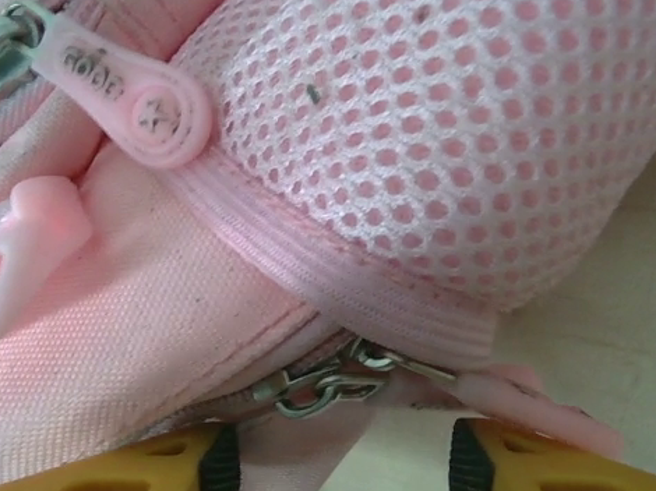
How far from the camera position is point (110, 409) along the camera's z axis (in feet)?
0.26

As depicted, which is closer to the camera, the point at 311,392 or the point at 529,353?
the point at 311,392

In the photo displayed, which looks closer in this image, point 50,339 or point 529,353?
point 50,339

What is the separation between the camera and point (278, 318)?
0.259ft

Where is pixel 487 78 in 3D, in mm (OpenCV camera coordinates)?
(23, -23, 77)

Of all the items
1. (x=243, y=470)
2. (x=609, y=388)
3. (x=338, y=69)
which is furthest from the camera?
(x=609, y=388)

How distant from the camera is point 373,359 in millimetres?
88

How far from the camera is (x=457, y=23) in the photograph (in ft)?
0.25

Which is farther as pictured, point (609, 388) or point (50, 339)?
point (609, 388)

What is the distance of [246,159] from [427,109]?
2.7 centimetres

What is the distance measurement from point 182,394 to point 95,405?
0.01 metres

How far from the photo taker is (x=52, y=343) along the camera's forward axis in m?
0.09

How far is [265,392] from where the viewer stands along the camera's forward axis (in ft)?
0.28

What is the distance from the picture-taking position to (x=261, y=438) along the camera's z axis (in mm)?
96

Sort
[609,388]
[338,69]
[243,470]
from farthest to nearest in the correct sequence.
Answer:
[609,388] → [243,470] → [338,69]

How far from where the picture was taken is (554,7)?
73mm

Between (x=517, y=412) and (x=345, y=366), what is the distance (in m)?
0.03

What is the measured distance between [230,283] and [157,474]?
2.7 cm

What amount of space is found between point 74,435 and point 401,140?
6.4cm

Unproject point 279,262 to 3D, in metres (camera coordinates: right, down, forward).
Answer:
(-0.007, 0.002, 0.076)

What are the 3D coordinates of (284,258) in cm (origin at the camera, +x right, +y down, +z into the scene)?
(-0.6, 0.2, 7.6)

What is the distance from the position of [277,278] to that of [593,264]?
137 mm

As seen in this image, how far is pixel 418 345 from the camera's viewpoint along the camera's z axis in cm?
8.2
